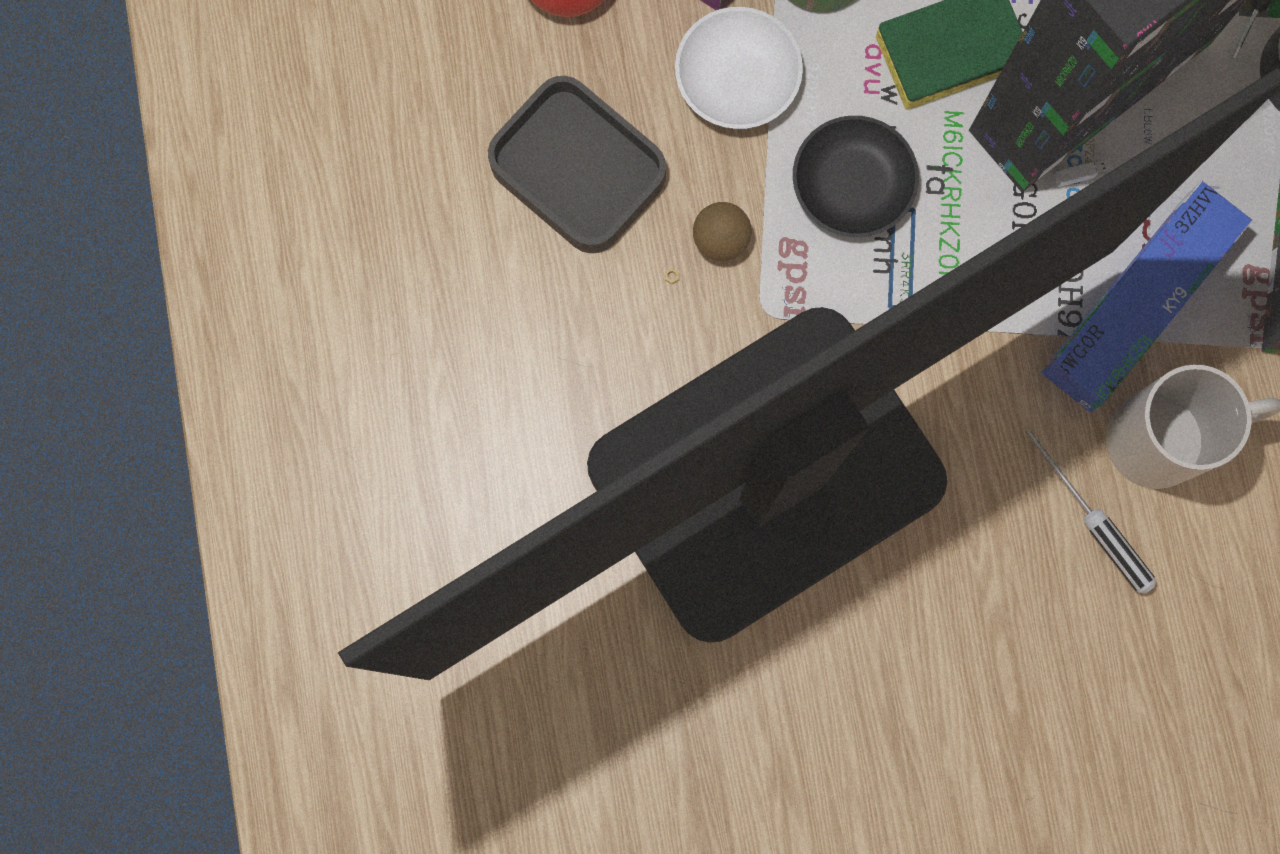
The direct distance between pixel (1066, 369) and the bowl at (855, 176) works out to 0.21 meters.
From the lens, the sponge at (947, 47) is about 1.32 meters away.
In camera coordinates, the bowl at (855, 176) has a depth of 1.32 meters.
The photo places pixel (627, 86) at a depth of 1.34 meters.
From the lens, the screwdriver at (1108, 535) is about 1.27 meters away.
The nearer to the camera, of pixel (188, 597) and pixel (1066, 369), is pixel (1066, 369).
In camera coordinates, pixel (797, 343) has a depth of 1.29 meters.
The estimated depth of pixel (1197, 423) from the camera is 1.29 meters.
